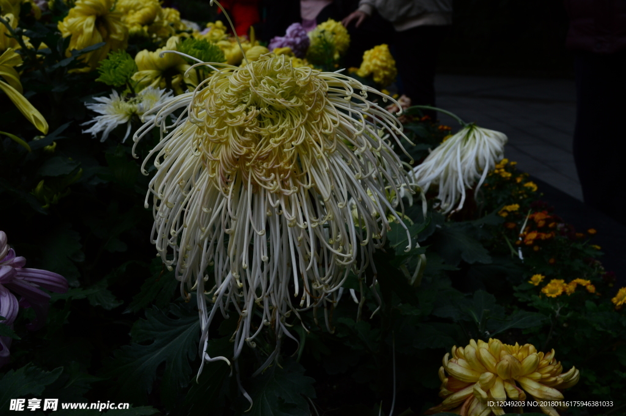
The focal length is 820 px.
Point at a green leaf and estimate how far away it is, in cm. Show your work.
Position in the image: (157, 353)
Endpoints: (123, 396), (196, 306)
Apparent size = sqrt((196 - 123)**2 + (396 - 306)**2) = 116 px
True size ~ 9.3 cm
Depth = focal length * true size / apparent size = 820 * 9.3 / 116 = 65.7 cm
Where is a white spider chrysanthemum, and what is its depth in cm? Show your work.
Position in the image: (271, 191)
Endpoints: (206, 359), (316, 71)
Apparent size = sqrt((316 - 206)**2 + (359 - 71)**2) = 308 px
True size ~ 22.5 cm
Depth = focal length * true size / apparent size = 820 * 22.5 / 308 = 59.9 cm
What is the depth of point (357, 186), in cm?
59.4
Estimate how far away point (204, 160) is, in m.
0.599
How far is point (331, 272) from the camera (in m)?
0.594
